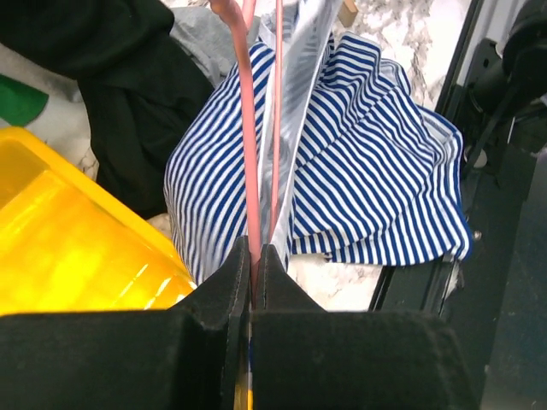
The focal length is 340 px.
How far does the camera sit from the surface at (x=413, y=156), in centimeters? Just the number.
35.3
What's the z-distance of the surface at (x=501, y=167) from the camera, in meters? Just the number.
0.407
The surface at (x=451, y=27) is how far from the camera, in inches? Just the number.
18.3
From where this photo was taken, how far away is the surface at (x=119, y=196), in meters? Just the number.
0.327
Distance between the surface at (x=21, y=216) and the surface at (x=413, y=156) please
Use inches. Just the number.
15.6
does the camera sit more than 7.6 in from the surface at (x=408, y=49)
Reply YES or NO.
YES
